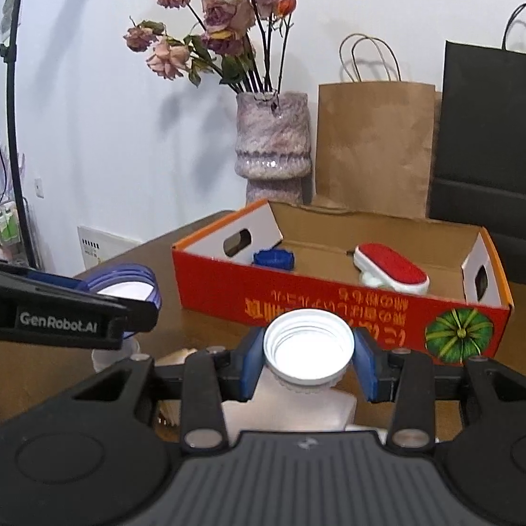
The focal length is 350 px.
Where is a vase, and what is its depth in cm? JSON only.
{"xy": [272, 145], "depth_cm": 54.3}
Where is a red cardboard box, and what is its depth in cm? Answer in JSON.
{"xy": [459, 319], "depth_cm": 26.4}
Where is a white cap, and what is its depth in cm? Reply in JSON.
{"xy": [309, 347], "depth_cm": 13.5}
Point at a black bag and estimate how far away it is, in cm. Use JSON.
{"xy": [522, 141], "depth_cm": 39.1}
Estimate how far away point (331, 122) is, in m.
0.57
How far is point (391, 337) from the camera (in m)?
0.29
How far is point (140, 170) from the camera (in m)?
0.88
